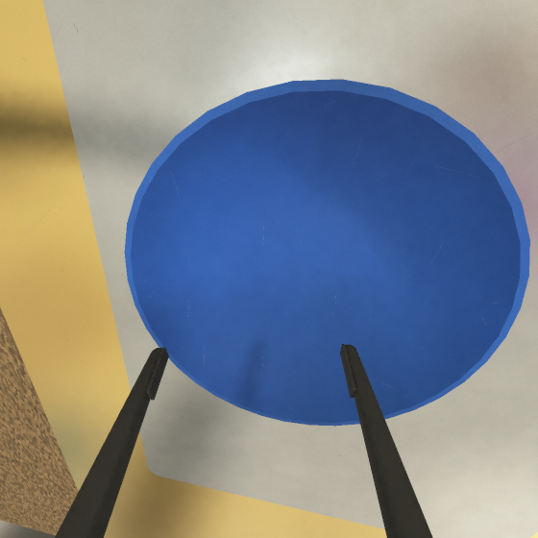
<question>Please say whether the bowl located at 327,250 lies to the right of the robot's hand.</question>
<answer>yes</answer>
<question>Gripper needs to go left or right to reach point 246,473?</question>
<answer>left</answer>
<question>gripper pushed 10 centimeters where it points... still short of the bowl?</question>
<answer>no</answer>
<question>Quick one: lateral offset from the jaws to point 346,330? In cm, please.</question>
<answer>right by 5.4</answer>
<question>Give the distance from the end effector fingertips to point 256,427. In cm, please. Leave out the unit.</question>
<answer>17.6</answer>
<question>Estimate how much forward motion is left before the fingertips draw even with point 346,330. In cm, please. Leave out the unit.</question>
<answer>4.7</answer>
